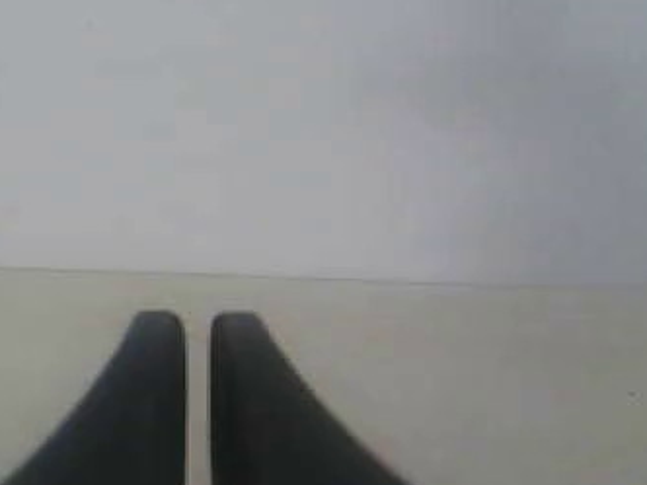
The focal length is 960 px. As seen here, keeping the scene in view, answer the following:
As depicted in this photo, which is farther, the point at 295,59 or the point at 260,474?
the point at 295,59

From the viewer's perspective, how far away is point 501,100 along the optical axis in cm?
64.3

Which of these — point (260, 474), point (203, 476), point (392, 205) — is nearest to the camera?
point (260, 474)

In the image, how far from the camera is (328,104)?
0.633 metres

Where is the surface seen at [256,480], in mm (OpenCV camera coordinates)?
(-5, 18, 76)

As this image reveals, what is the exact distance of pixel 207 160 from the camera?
25.43 inches

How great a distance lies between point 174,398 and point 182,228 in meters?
0.571

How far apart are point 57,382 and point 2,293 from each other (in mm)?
126

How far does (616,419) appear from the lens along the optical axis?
573mm

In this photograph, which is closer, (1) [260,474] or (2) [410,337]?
(1) [260,474]

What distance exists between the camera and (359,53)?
0.620m

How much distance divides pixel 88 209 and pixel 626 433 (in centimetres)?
36.1

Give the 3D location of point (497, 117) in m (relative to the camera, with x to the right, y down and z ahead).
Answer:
(0.114, -0.083, 0.648)

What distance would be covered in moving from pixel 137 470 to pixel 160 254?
60.6cm

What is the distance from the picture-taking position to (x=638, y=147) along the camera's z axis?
66.6 centimetres

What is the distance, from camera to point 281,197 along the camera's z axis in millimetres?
664

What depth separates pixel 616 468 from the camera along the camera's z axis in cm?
53.0

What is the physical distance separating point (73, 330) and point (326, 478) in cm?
55.9

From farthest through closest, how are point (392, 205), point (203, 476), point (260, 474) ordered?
point (392, 205)
point (203, 476)
point (260, 474)

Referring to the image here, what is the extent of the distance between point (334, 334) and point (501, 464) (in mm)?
149

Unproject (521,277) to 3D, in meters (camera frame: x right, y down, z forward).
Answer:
(0.138, 0.024, 0.708)

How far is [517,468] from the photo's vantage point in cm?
52.1
